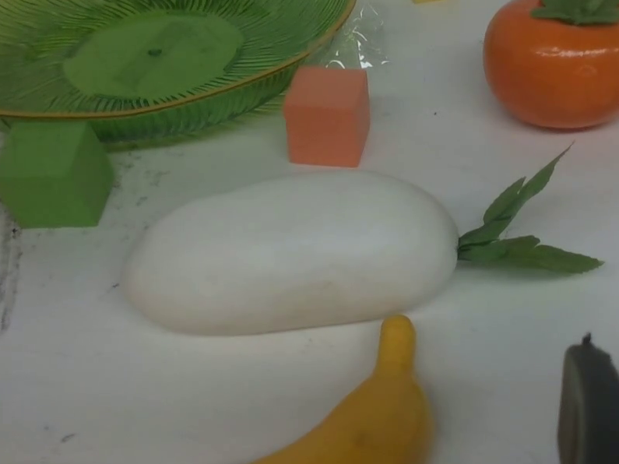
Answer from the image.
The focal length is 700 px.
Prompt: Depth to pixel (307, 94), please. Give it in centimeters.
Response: 34.1 centimeters

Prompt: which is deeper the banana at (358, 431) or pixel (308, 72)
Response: pixel (308, 72)

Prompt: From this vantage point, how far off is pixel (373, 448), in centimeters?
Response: 22.0 centimeters

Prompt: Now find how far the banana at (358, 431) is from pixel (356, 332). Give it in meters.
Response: 0.061 meters

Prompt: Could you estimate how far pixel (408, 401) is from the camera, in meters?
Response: 0.238 meters

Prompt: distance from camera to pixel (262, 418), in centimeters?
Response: 25.8 centimeters

